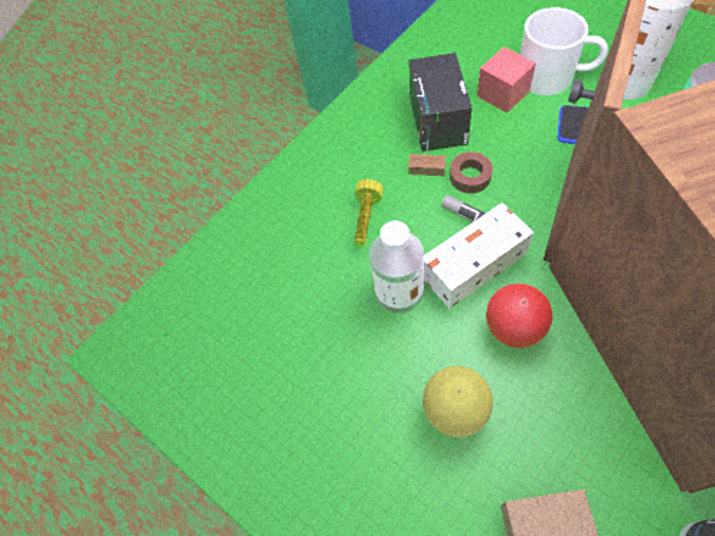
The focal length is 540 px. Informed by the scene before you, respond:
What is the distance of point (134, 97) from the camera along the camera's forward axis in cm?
220.1

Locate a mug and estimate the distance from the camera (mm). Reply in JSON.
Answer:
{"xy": [557, 61], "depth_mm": 770}

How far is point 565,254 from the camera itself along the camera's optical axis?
625 millimetres

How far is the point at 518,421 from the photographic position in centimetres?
59.6

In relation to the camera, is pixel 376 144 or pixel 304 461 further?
pixel 376 144

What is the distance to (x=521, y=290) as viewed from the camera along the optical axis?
60.1cm

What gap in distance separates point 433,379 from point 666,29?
55.4cm

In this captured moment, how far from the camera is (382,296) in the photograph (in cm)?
65.0

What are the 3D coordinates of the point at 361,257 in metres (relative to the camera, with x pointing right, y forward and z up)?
(0.006, 0.721, 0.014)

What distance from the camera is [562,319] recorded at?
648 millimetres

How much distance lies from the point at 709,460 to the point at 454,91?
0.53 metres

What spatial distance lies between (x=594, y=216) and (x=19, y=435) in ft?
5.47

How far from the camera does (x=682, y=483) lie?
536 mm

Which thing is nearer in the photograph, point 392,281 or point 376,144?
point 392,281

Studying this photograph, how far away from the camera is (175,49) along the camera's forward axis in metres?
2.32

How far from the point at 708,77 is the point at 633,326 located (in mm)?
466

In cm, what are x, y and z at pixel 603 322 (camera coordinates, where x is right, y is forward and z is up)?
(27.3, 58.9, -6.0)
